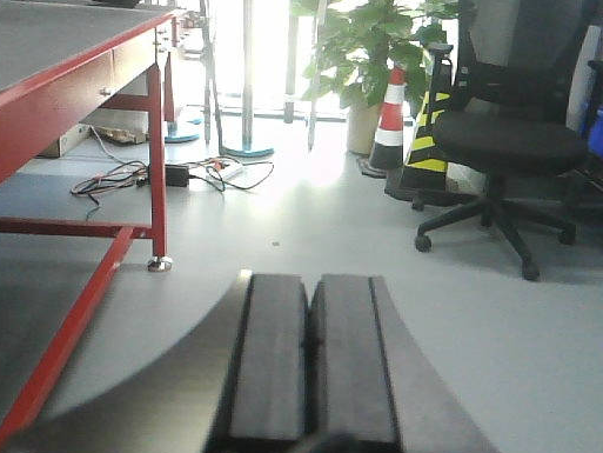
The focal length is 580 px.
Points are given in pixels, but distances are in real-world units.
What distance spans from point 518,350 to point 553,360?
0.284 feet

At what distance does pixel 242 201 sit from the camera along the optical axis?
95.56 inches

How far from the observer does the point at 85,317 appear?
1.409 m

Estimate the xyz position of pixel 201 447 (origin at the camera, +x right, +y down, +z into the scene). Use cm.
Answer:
(-1.2, 2.6, 7.0)

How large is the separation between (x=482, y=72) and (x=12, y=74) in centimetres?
181.3

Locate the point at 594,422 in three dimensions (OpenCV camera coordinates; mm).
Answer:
(678, 454, 1387)

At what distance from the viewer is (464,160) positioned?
1.893 meters

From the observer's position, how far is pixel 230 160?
9.425 ft

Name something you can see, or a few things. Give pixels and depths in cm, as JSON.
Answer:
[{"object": "leafy plant", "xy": [376, 17], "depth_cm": 259.8}]

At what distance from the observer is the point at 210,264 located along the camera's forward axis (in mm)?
1945

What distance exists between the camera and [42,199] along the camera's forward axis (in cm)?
233.7

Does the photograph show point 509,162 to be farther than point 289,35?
No

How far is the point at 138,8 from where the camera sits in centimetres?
188.5

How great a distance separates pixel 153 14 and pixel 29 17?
39.5 centimetres

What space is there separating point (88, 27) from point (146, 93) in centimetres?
33.4

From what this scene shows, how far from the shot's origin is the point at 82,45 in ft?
3.731

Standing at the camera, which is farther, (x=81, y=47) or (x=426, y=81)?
(x=426, y=81)

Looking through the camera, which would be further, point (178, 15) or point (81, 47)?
point (178, 15)
